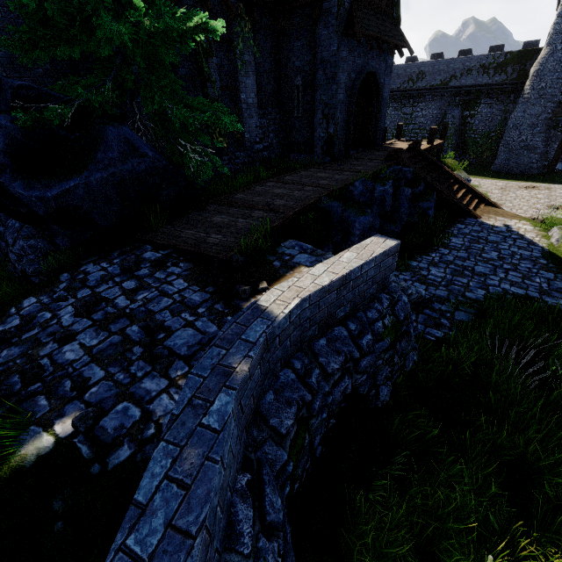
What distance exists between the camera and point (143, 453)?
2529mm

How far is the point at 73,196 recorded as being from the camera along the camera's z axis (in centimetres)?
521

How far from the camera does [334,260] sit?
4066 mm

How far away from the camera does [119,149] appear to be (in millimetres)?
5754

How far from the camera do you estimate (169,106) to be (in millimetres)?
6035

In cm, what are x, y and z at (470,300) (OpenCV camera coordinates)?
(495, 52, 735)

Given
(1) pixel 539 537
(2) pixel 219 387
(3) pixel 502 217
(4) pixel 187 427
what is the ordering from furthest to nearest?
(3) pixel 502 217 > (1) pixel 539 537 > (2) pixel 219 387 > (4) pixel 187 427

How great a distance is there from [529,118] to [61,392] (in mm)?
37909

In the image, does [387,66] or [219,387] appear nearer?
[219,387]

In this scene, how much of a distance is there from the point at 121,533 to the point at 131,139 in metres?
6.64

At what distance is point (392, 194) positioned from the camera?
33.7ft

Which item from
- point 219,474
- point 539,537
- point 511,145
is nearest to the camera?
point 219,474

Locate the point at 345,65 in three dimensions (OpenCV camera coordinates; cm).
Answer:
(280, -936, 1220)

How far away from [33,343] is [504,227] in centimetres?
1467

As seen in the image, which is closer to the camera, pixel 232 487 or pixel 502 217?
pixel 232 487

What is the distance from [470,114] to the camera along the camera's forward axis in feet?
103

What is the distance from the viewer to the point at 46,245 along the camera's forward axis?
19.7 feet

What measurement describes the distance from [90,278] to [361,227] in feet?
21.9

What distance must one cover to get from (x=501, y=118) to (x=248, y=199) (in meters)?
35.7

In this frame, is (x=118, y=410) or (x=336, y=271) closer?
(x=118, y=410)

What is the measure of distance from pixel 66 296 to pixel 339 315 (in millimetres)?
4530

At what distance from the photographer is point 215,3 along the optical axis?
10086 mm

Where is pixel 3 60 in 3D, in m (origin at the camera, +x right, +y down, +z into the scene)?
(-6.58, -5.25, 6.68)
